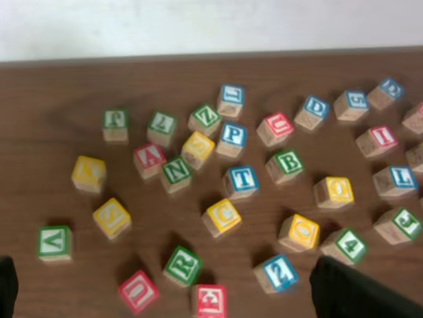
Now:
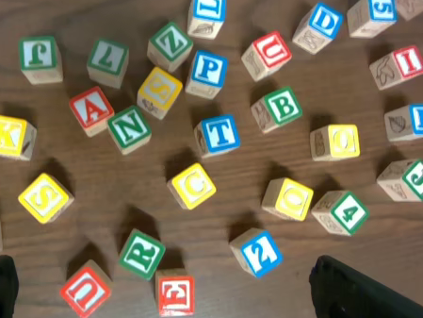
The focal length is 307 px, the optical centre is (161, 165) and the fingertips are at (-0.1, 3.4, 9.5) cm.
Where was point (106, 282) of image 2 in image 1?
[154, 286]
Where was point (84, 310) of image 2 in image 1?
[136, 307]
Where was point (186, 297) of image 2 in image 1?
[218, 303]
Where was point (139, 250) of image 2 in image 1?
[181, 260]
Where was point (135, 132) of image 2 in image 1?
[180, 173]
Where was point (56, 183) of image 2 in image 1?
[120, 206]
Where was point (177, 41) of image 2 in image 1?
[210, 115]
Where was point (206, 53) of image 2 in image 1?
[231, 124]
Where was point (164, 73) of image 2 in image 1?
[201, 135]
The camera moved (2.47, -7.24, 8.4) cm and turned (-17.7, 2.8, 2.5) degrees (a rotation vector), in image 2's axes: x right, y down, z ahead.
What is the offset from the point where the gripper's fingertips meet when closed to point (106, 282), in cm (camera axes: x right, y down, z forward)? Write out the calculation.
Match in image 1: (154, 286)
Lens distortion: small
Corrected for the turn = (154, 286) rotated by (17.7, -2.8, -2.5) degrees = (143, 186)
Shift in y = 186 - 282 = -96 px
Pixels from centre = 186 - 165 = 21 px
Depth = (focal length * move down - pixels from centre * move ahead) / shift = (307 * (-7.24) - 21 * 8.4) / (-96) = (-2222.68 - 176.4) / (-96) = -2399.08 / (-96) = 25.0 cm
Right of the camera = (x - centre x) * depth / focal length = (106 - 161) * 25.0 / 307 = -4.5 cm
Down from the camera = (y - centre y) * depth / focal length = (282 - 165) * 25.0 / 307 = 9.5 cm
Offset = (right, down, depth) - fingertips = (-4.5, 9.5, 25.0) - (-0.1, 3.4, 9.5) = (-4.4, 6.1, 15.5) cm
If I closed now, would that point be between the fingertips? no
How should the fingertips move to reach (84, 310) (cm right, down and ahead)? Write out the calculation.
Match in image 1: (136, 307)
Lens distortion: small
Corrected for the turn = (136, 307) rotated by (17.7, -2.8, -2.5) degrees = (127, 205)
Shift in y = 205 - 310 = -105 px
Pixels from centre = 205 - 165 = 40 px
Depth = (focal length * move down - pixels from centre * move ahead) / shift = (307 * (-7.24) - 40 * 8.4) / (-105) = (-2222.68 - 336) / (-105) = -2558.68 / (-105) = 24.4 cm
Right of the camera = (x - centre x) * depth / focal length = (84 - 161) * 24.4 / 307 = -6.1 cm
Down from the camera = (y - centre y) * depth / focal length = (310 - 165) * 24.4 / 307 = 11.5 cm
Offset = (right, down, depth) - fingertips = (-6.1, 11.5, 24.4) - (-0.1, 3.4, 9.5) = (-6.0, 8.1, 14.9) cm
If I closed now, would that point be between the fingertips? no
